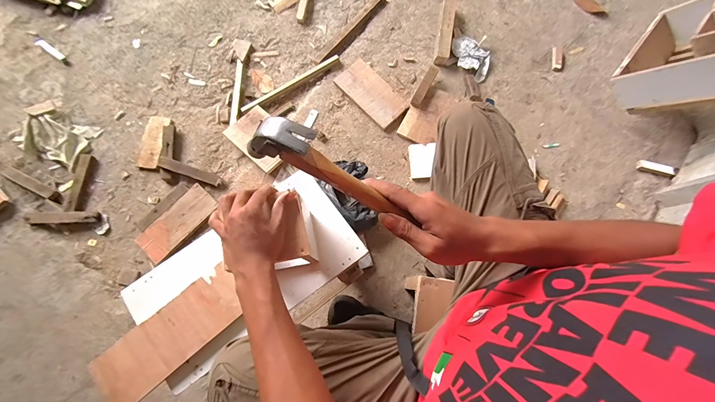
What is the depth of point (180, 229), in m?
0.844
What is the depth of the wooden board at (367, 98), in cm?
96.0
